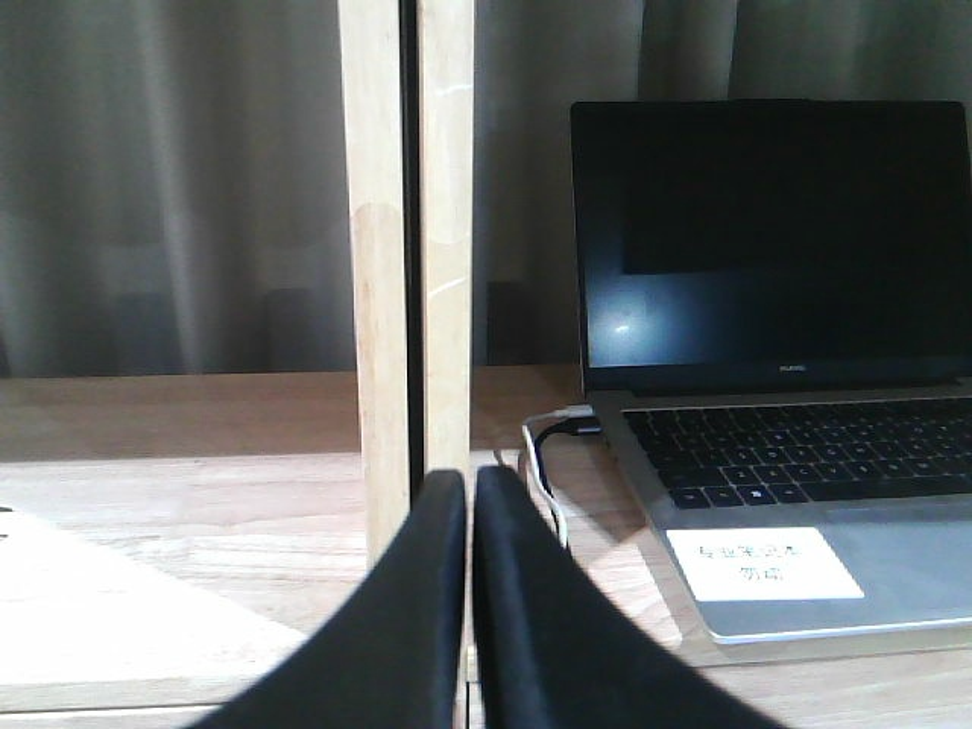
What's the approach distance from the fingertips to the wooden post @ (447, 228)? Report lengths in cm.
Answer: 16 centimeters.
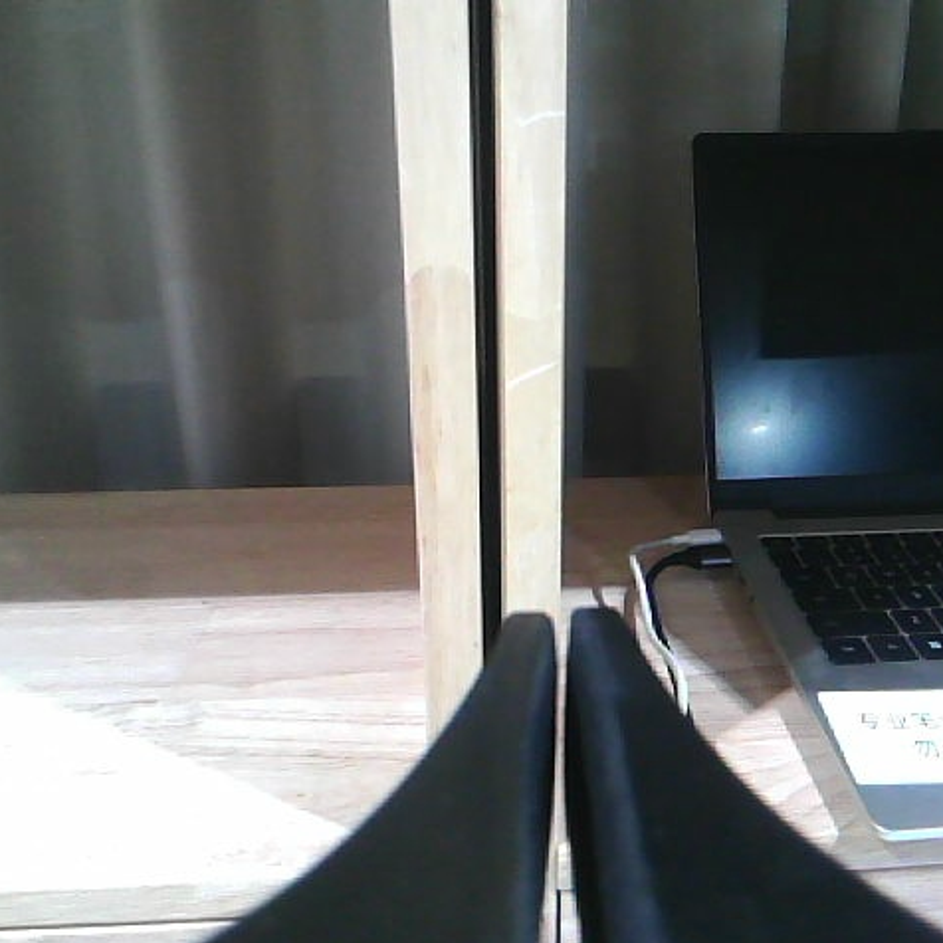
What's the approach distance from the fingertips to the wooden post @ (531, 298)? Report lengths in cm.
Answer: 16 centimeters.
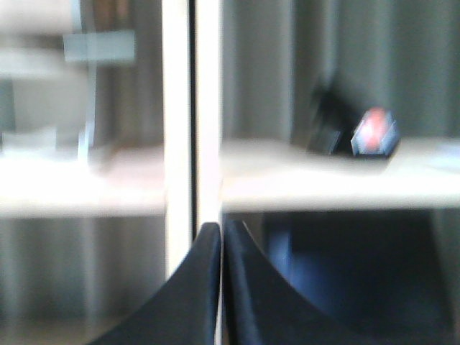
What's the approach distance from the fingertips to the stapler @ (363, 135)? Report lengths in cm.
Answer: 24 centimeters.
